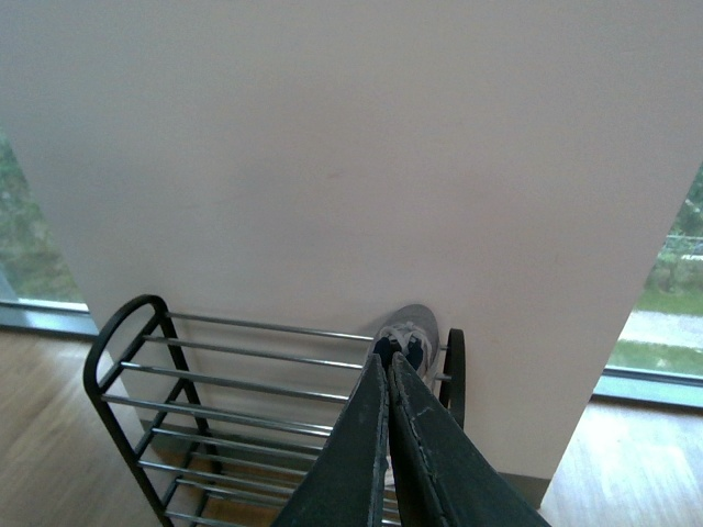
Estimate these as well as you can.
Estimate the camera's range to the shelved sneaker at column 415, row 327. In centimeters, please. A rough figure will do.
56 cm
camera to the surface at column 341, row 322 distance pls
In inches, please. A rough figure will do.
28 in
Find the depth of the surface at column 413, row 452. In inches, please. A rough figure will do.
3 in
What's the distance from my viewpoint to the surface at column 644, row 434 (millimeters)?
1128 mm
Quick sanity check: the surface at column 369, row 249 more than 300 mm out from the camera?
yes
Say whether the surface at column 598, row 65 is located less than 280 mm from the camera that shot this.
no
